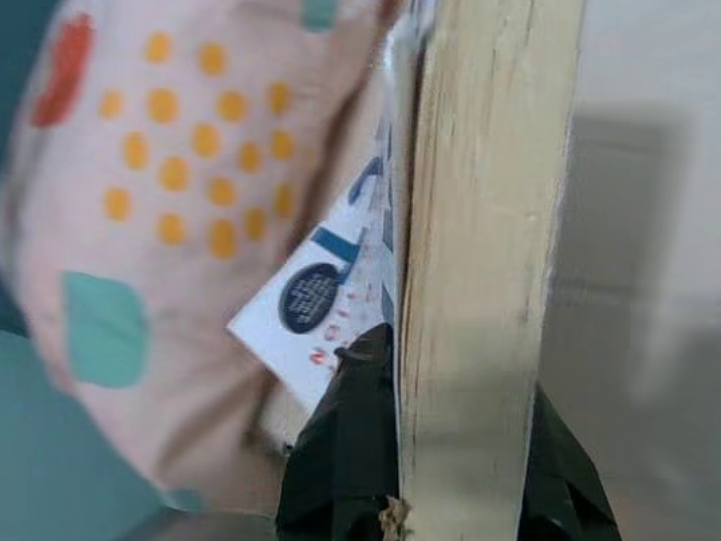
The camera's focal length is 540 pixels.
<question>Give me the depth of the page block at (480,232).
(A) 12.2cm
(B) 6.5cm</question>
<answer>(B) 6.5cm</answer>
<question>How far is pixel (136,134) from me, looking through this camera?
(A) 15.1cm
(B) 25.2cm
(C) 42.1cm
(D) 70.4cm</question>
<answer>(B) 25.2cm</answer>
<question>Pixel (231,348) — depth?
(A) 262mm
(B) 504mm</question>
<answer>(A) 262mm</answer>
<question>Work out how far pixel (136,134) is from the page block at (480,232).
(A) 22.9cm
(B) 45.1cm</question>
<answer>(A) 22.9cm</answer>
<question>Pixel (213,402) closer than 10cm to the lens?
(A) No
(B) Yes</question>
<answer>(A) No</answer>
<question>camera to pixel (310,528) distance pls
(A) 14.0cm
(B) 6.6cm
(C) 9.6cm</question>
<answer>(B) 6.6cm</answer>
